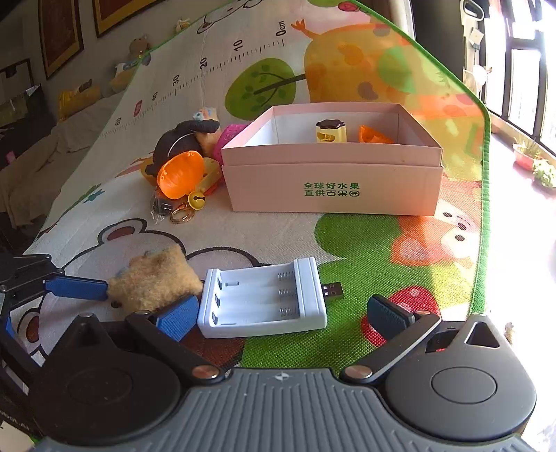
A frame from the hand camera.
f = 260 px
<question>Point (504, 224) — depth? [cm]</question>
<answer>19.1 centimetres</answer>
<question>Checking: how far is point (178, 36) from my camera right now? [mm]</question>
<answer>586 millimetres</answer>
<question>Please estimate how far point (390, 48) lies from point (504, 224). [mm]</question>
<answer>372 millimetres</answer>
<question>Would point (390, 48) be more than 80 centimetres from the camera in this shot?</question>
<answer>no</answer>
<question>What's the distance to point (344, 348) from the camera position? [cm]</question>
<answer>13.3 centimetres</answer>
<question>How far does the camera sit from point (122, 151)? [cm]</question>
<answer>61.3 centimetres</answer>
